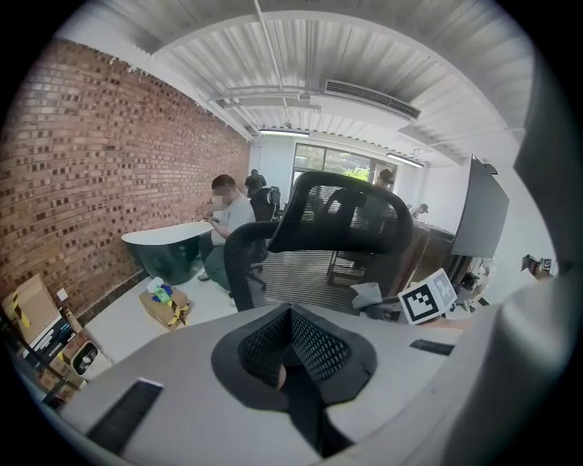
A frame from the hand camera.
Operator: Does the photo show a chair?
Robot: yes
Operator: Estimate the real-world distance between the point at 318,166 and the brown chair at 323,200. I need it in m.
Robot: I can't tell, because I don't see any brown chair.
